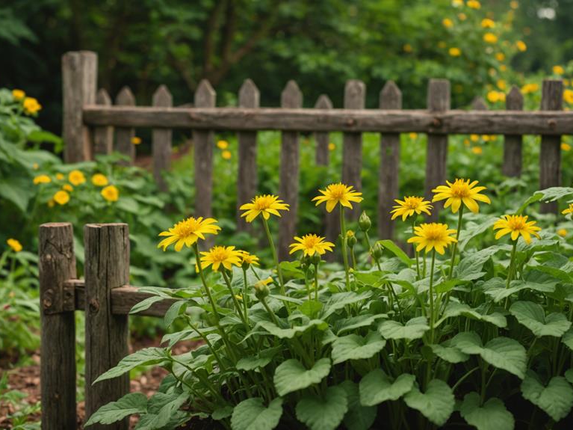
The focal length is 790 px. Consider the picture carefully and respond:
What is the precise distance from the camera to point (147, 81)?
1075 centimetres

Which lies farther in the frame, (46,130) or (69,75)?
(46,130)

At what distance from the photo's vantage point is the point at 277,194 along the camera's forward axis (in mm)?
5459

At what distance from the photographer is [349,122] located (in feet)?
16.1

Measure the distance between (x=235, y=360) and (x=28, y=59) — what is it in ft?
25.8

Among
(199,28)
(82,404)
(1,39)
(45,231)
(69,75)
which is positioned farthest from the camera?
(199,28)

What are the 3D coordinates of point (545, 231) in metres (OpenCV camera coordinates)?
(0.76, 0.05, 2.34)

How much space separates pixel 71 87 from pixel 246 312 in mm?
3663

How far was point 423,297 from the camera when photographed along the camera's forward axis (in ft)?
6.85

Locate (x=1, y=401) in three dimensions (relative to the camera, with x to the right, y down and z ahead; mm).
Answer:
(-1238, 813, 3383)

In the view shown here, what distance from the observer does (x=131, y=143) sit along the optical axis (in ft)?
17.7

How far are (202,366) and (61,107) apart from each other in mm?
7520

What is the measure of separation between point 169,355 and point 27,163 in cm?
283

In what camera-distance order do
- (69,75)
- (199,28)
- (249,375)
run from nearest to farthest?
(249,375)
(69,75)
(199,28)

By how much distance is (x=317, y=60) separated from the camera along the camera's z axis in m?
9.36

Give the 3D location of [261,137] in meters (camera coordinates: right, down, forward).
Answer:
(-0.22, -0.68, 6.95)

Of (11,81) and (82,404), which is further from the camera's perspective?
(11,81)

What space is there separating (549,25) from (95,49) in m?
14.9

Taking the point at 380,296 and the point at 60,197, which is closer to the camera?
the point at 380,296

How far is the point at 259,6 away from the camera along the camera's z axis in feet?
32.7

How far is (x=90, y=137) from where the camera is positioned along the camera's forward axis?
17.8 feet

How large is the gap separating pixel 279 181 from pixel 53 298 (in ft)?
9.56

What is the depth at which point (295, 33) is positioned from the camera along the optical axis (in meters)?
10.4
